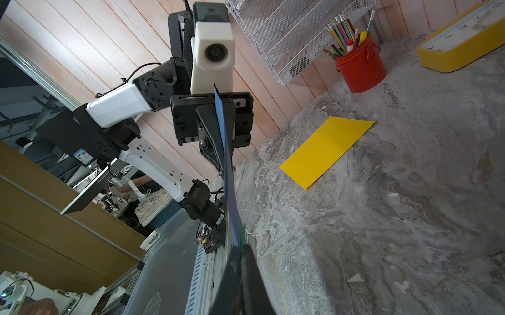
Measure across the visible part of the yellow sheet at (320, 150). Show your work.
Real size ≈ 20.8 cm
Edge pixels: (292, 179), (352, 119)
Apparent size = √((352 − 292)² + (179 − 119)²) = 85 px
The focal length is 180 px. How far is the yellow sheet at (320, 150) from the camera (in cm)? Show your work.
Distance = focal length × real size / apparent size = 180 × 20.8 / 85 = 44.0 cm
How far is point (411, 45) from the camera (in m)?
0.478
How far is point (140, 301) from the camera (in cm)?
60.4
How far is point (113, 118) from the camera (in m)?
0.375
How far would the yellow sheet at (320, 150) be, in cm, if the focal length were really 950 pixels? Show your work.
Distance = focal length × real size / apparent size = 950 × 20.8 / 85 = 232.5 cm
